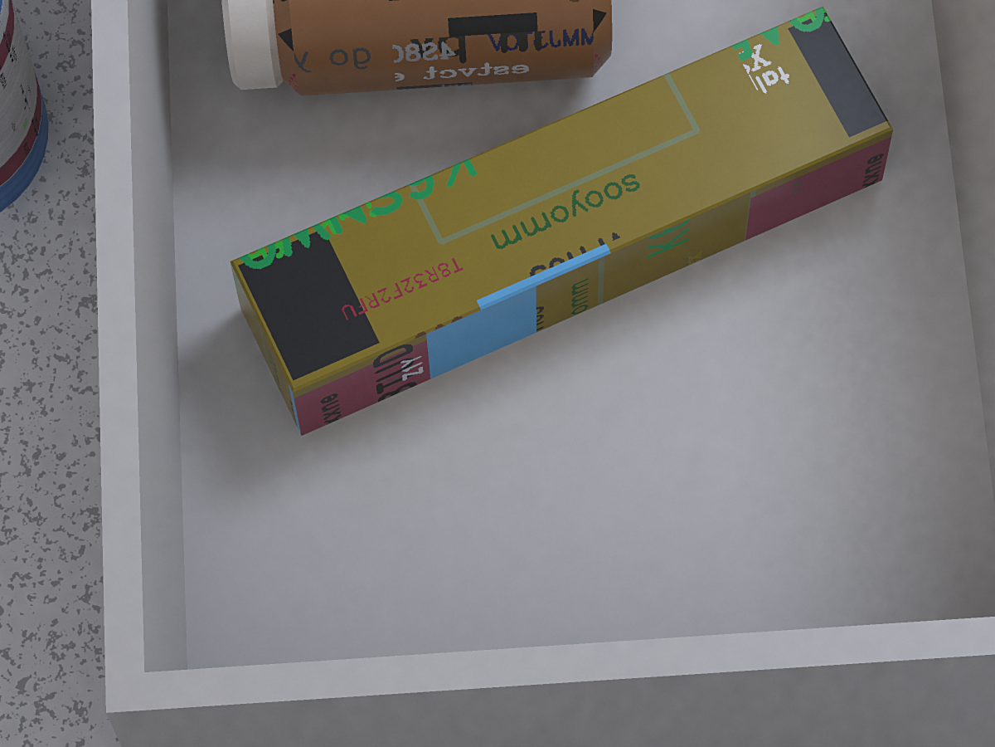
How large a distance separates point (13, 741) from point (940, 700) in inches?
10.69

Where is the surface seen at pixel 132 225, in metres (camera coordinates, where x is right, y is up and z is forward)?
(-0.098, 0.040, 0.899)

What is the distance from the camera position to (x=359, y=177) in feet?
3.386

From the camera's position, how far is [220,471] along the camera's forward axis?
99.7cm

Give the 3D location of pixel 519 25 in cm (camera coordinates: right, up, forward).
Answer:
(0.6, 10.3, 98.8)

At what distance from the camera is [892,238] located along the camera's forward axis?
1.021m

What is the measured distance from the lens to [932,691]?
880 mm

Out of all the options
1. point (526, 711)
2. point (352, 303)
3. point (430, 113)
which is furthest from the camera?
point (430, 113)

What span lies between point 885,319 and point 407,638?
175 mm

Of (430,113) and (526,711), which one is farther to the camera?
(430,113)

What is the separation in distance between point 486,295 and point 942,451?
14.5cm

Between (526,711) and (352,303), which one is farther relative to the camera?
(352,303)

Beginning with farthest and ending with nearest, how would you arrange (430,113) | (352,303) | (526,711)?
(430,113), (352,303), (526,711)

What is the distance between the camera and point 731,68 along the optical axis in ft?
3.287

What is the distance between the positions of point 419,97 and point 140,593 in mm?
240

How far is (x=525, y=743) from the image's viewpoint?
0.901 metres

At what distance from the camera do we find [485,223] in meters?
0.985

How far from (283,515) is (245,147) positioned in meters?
0.121

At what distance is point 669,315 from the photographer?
1.013 meters

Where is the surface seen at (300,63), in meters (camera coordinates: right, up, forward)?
(-0.058, 0.092, 0.994)

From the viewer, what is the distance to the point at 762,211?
100.6 cm

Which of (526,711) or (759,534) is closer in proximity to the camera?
(526,711)

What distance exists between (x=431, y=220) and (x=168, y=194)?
0.283 ft
